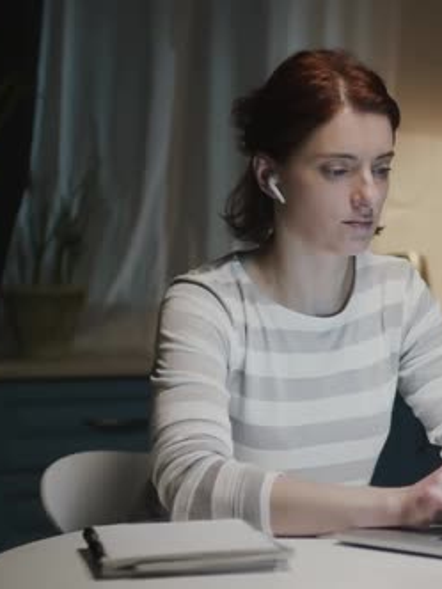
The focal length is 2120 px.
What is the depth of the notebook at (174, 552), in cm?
210.0
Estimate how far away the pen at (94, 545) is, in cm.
213.3
